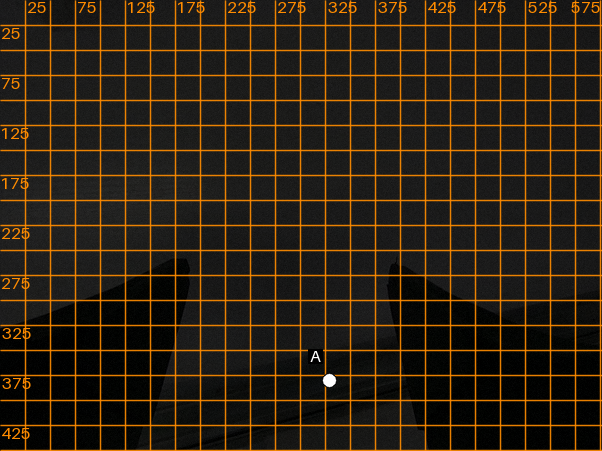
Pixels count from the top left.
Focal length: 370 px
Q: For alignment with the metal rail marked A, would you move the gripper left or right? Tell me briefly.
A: The metal rail marked A? right.
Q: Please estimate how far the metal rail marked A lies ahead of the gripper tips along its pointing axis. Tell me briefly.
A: Around 3.4 centimeters to go.
